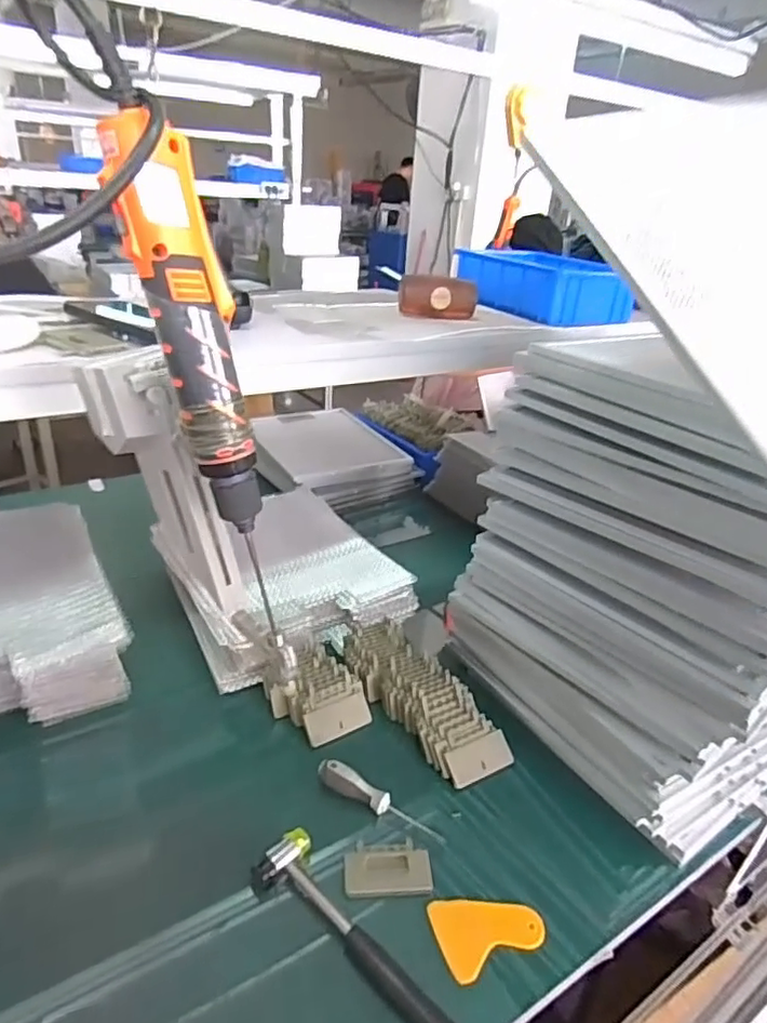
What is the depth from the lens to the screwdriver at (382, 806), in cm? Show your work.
Edge pixels: (320, 763), (442, 844)
Actual size across the line of sight ≈ 16.2 cm
Apparent size = sqrt((442 - 320)^2 + (844 - 763)^2) = 146 px
Focal length ≈ 620 px
Depth = focal length * actual size / apparent size = 620 * 16.2 / 146 = 68.8 cm
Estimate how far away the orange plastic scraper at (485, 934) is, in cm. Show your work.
Edge pixels: (431, 931), (546, 931)
Actual size across the line of sight ≈ 10.9 cm
Apparent size = 546 - 431 = 115 px
Depth = focal length * actual size / apparent size = 620 * 10.9 / 115 = 58.8 cm
